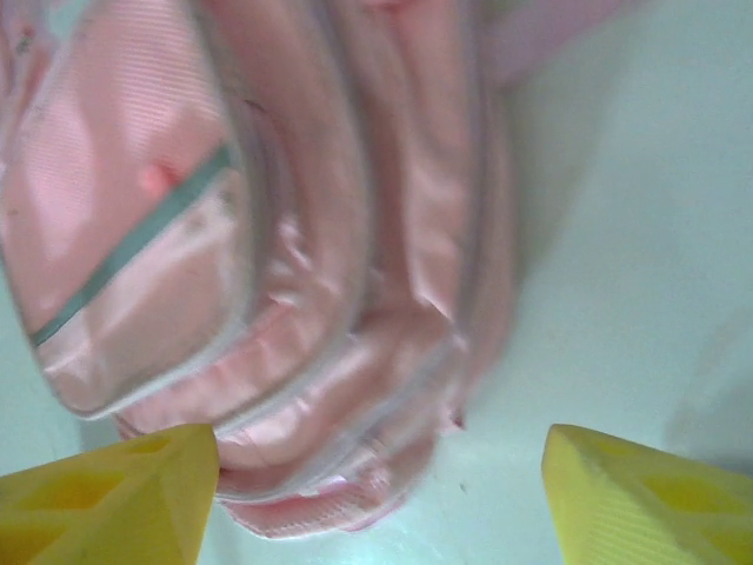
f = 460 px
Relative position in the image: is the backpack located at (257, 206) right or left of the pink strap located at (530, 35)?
left
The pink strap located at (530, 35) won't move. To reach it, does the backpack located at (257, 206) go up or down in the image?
up
